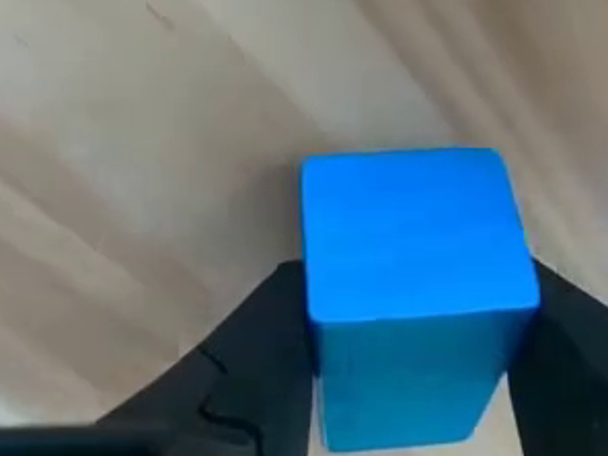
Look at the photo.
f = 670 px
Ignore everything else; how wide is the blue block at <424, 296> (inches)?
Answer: Something like 1.2in.
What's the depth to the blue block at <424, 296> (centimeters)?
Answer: About 8.4cm.
